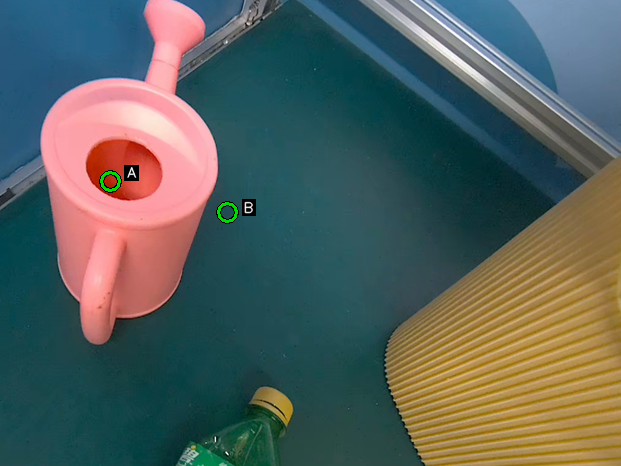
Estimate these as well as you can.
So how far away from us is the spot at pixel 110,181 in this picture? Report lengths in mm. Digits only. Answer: 221
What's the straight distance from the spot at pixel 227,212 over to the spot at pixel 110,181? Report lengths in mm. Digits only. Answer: 147
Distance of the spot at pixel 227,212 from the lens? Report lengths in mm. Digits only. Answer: 362
